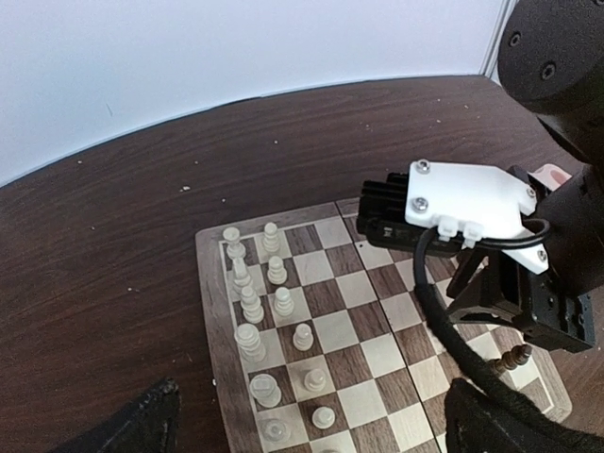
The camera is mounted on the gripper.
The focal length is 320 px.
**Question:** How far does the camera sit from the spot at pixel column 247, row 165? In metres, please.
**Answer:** 0.392 m

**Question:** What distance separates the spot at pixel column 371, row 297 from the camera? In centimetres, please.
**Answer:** 26.2 cm

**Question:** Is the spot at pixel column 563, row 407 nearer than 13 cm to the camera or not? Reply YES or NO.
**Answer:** NO

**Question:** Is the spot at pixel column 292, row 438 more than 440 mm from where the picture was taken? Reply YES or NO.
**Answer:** NO

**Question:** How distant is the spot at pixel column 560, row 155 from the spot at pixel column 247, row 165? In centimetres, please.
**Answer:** 57.8 cm

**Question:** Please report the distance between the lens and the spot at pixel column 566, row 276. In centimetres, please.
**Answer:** 11.7 cm

